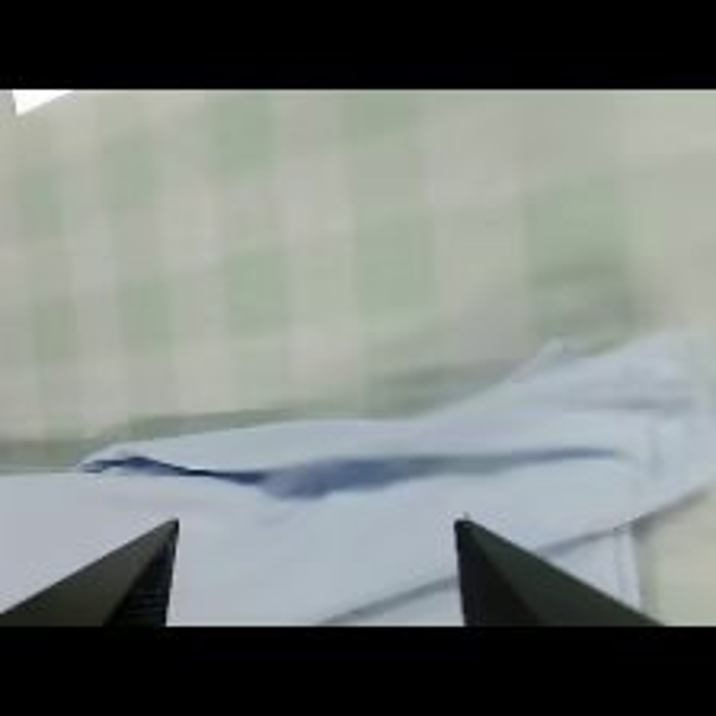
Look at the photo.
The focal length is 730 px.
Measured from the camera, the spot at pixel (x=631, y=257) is 29 cm away.
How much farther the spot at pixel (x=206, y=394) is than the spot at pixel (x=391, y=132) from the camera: 7 cm.
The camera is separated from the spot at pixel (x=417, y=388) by 34 cm.
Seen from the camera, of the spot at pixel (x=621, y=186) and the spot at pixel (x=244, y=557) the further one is the spot at pixel (x=244, y=557).
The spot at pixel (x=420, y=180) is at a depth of 33 cm.
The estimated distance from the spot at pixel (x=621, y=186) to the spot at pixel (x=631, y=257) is 3 cm.
